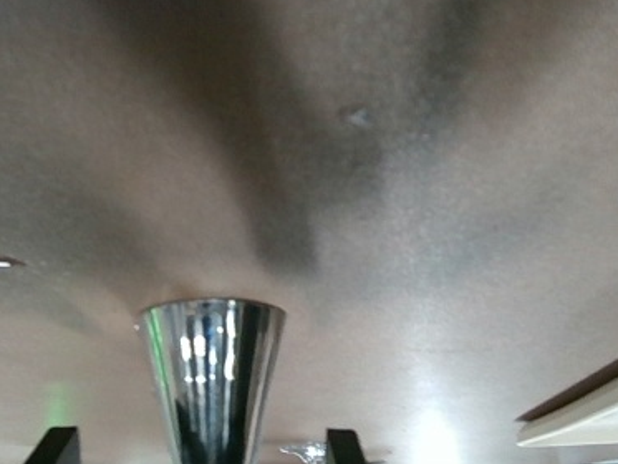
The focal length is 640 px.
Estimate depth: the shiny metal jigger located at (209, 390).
6.2 inches.

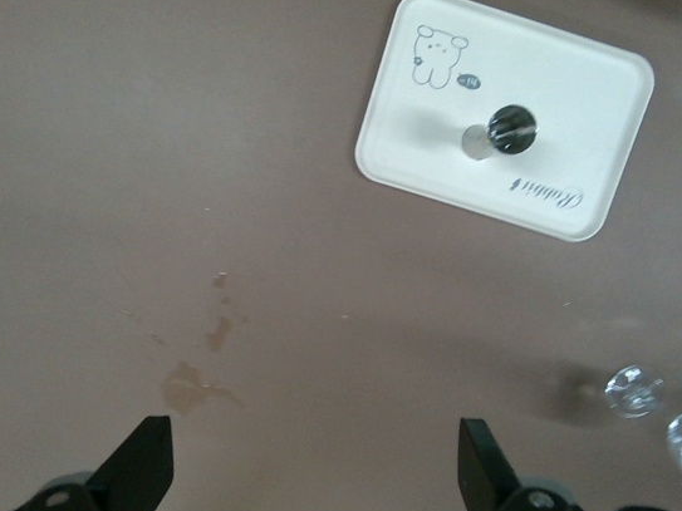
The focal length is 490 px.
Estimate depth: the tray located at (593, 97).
22.2 inches.

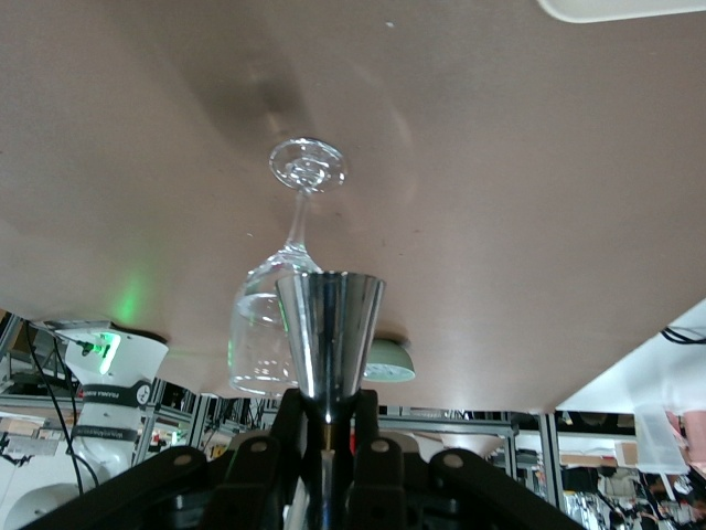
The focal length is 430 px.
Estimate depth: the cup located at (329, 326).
5.5 inches.

